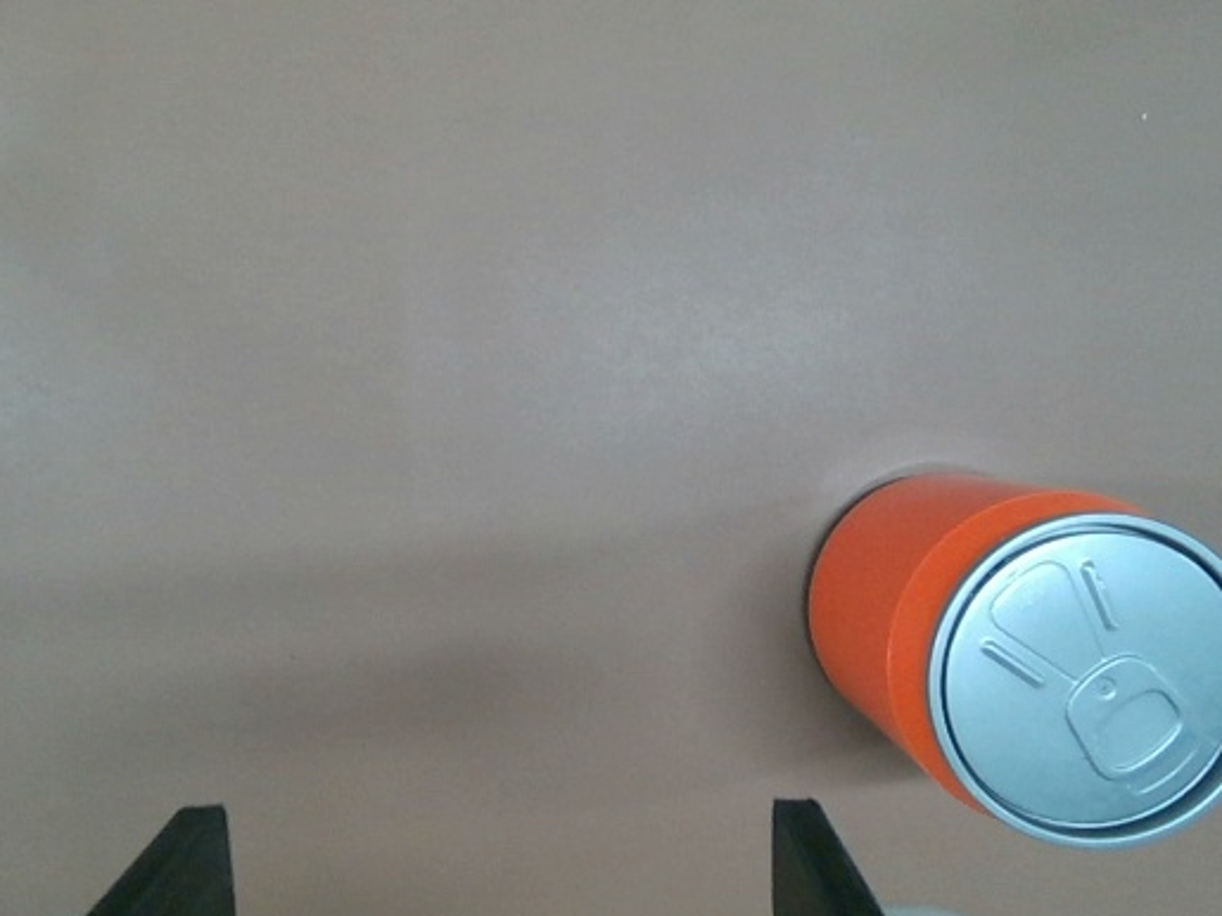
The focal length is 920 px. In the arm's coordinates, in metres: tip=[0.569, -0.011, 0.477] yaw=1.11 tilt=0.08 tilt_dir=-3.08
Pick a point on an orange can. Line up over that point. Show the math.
Orange can: pixel (1061, 653)
Spot straight below the gripper: (570, 533)
Gap right in the picture ≈ 0.244 m
Gap up in the picture ≈ -0.041 m
Picture right, in the arm's axes = (cos(yaw), sin(yaw)) = (cos(1.11), sin(1.11)) = (0.445, 0.896)
Picture up, in the arm's axes = (-sin(yaw), cos(yaw)) = (-0.896, 0.445)
Move = gap right × picture right + gap up × picture up = 0.244 × (0.445, 0.896) + (-0.041) × (-0.896, 0.445) = (0.145, 0.200) m
Target = tip + move = (0.569, -0.011) + (0.145, 0.200) = (0.714, 0.189) m
Length of the move = √(0.145² + 0.200²) = 0.247 m
Lined up before the move (within 0.02 m)? 0.247 ≥ 0.02, so no
